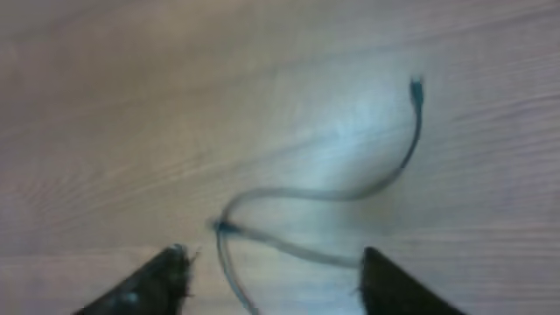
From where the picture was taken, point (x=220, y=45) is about 37.4 cm away.
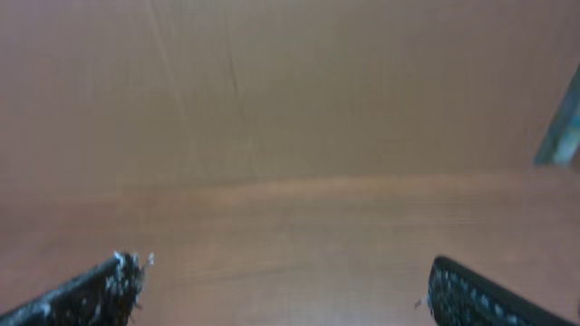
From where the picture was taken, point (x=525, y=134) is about 65.4 cm away.
